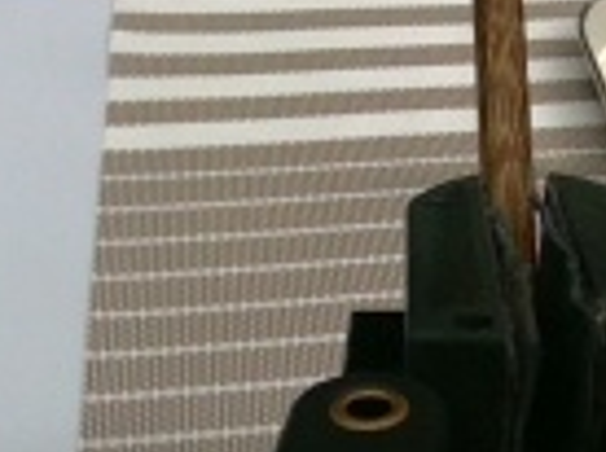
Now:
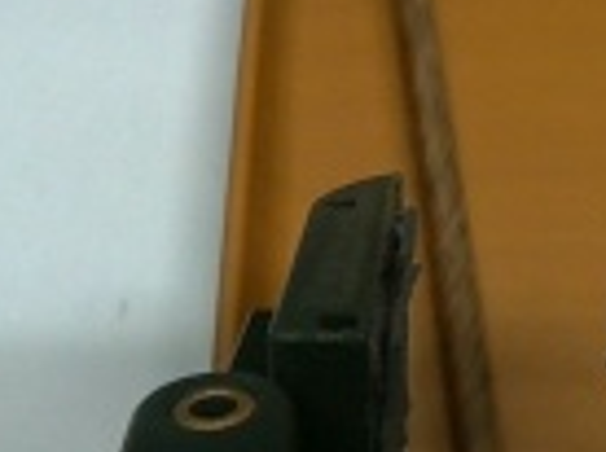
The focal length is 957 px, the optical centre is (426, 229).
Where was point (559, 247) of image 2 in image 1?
out of view
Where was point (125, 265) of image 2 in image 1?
out of view
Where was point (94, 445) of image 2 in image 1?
out of view
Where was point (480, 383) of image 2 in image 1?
out of view
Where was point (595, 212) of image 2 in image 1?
out of view
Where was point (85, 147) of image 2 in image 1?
out of view
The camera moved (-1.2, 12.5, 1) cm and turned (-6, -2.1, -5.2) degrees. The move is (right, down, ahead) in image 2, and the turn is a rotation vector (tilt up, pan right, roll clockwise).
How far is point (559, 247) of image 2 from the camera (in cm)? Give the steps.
Same point in image 1: out of view, so can't triangulate
Depth by eye ≈ 15.6 cm
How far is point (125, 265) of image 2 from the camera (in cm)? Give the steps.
Same point in image 1: out of view, so can't triangulate
Depth by eye ≈ 15.0 cm
